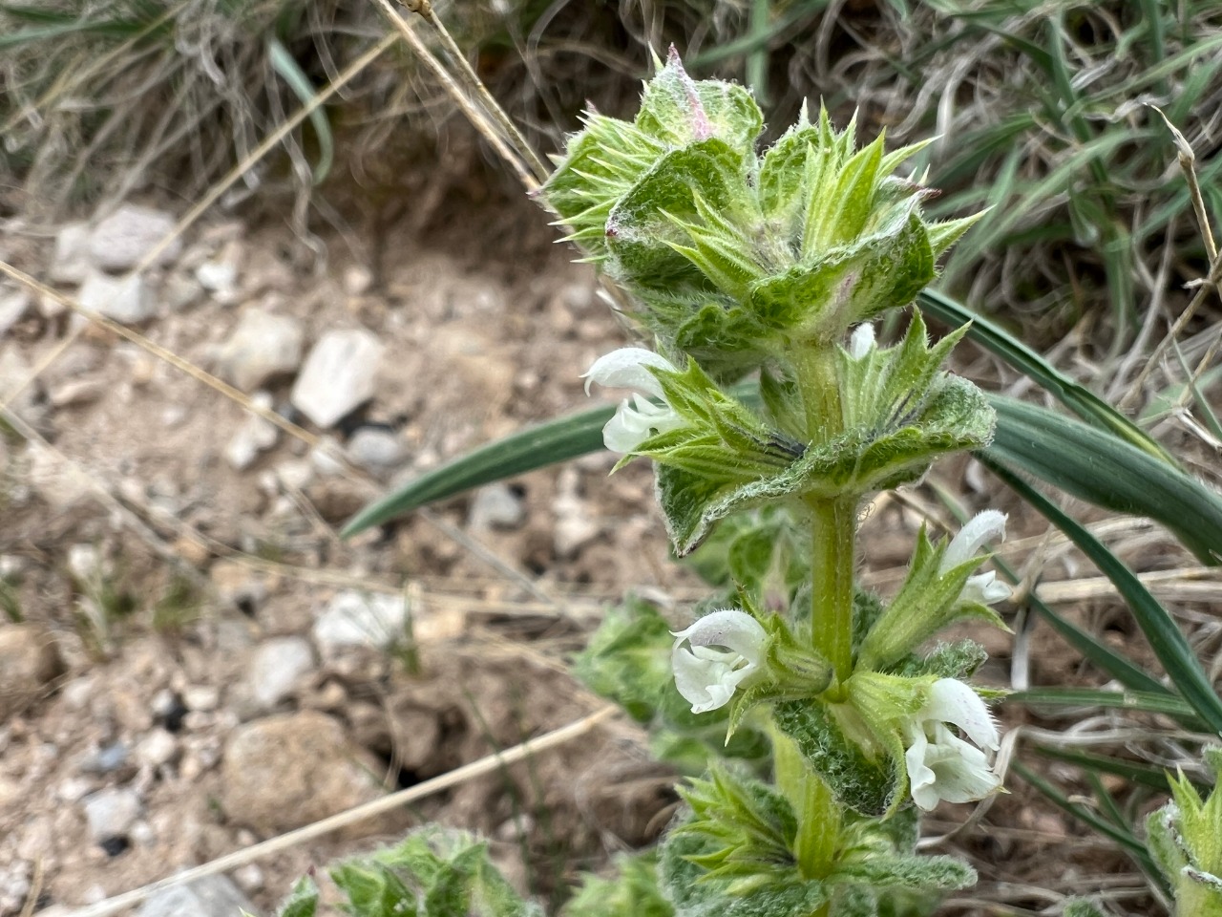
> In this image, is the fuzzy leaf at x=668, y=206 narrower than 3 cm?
Yes
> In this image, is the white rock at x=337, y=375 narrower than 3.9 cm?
Yes
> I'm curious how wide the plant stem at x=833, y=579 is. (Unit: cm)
About 0.5 cm
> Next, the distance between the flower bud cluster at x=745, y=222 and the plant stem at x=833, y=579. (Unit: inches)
About 1.9 in
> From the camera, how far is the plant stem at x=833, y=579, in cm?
About 18.5 cm
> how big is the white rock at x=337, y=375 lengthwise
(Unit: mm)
About 28 mm
